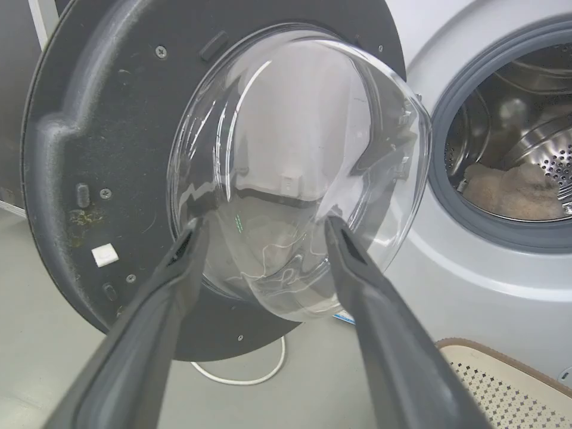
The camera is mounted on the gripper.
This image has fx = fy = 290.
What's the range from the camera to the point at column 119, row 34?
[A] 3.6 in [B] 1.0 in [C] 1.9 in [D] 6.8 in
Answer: D
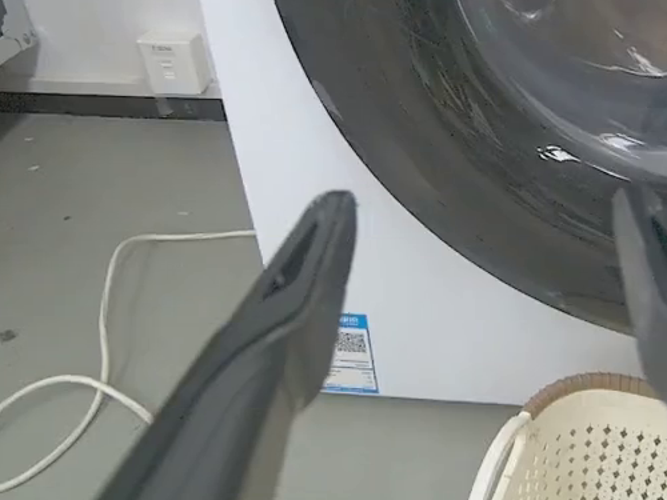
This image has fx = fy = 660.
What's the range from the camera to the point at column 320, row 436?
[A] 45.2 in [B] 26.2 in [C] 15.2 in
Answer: B
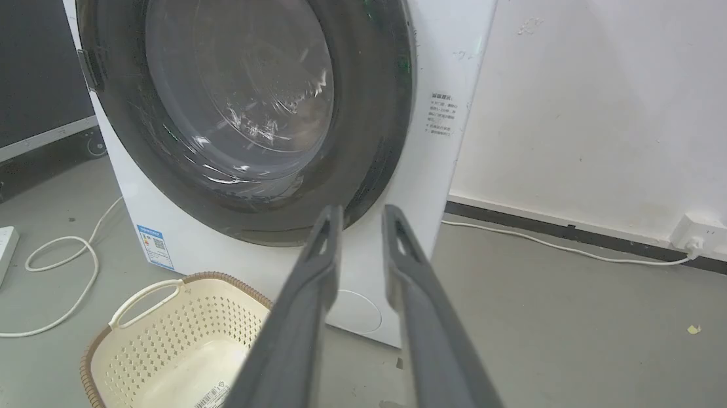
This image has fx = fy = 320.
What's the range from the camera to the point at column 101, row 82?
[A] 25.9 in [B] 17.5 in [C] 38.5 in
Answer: B
